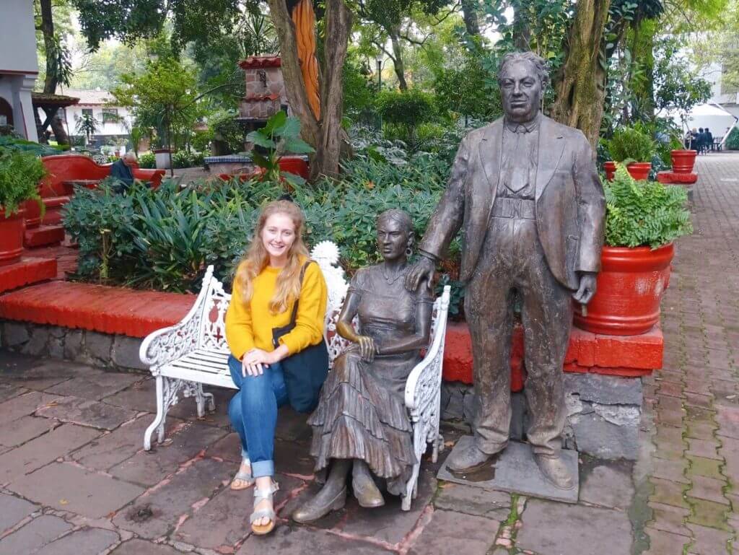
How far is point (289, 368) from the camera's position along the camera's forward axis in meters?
3.10

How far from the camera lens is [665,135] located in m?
14.8

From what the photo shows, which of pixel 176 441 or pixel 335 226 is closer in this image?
pixel 176 441

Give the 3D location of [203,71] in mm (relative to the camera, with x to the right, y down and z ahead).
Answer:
(-7300, -9058, 28469)

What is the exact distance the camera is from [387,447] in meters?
2.78

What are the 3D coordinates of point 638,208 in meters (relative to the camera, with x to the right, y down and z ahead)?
(1.32, -0.34, 3.19)

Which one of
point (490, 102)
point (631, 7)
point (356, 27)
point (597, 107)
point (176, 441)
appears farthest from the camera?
point (356, 27)

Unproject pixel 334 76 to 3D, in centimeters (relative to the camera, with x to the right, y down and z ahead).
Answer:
(-40, -230, 742)

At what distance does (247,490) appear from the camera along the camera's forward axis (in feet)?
10.0

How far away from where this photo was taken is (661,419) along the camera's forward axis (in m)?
3.81

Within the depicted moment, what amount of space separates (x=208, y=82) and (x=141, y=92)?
466 cm

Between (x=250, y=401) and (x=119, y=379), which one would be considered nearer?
(x=250, y=401)

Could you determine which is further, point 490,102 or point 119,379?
point 490,102

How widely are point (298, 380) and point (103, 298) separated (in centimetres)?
225

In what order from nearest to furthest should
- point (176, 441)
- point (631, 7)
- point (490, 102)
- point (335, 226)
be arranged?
1. point (176, 441)
2. point (335, 226)
3. point (631, 7)
4. point (490, 102)

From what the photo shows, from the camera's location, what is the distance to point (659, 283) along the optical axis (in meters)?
3.26

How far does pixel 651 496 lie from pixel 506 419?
0.73 meters

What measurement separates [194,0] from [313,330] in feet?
50.1

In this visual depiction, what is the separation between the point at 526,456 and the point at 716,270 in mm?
5747

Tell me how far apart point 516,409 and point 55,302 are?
334 cm

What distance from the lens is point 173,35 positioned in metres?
17.3

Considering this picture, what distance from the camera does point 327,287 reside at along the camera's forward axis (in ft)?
11.7

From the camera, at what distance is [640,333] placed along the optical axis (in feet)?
10.7
